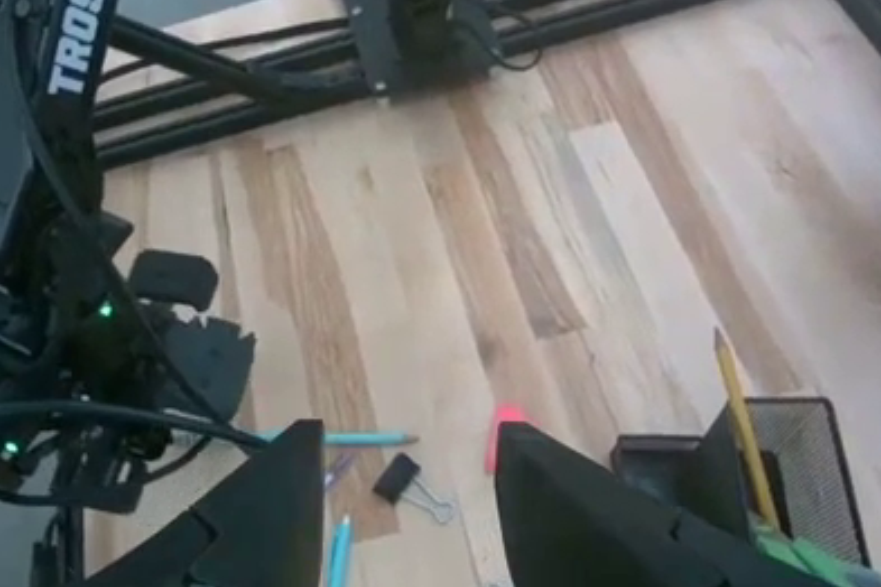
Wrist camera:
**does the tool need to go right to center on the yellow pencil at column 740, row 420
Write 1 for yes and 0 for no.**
1

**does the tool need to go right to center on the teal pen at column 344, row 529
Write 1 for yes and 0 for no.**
0

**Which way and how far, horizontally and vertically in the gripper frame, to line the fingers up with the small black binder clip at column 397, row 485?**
Right: 1.1in, down: 9.1in.

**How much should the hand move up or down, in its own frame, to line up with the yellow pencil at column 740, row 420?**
Down: 5.4in.

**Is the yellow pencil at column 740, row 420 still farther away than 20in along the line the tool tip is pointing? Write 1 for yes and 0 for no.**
0

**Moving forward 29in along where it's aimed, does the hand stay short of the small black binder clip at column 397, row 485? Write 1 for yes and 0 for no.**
0

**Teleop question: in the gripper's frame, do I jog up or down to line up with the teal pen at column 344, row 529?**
Down.

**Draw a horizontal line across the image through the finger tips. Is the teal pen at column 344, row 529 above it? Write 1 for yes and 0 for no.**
0.

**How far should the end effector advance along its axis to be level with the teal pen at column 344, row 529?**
About 12.9in.

